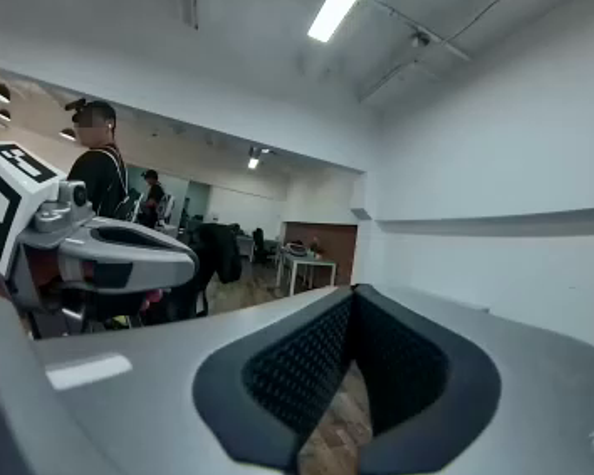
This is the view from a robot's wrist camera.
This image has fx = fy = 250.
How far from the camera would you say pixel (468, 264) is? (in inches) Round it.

around 77 in

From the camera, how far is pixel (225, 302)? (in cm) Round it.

around 405 cm

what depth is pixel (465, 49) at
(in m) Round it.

around 1.57 m

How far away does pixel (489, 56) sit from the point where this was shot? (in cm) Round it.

around 145 cm

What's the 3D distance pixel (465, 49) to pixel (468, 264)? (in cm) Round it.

around 207 cm

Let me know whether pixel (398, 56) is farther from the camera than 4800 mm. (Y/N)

N

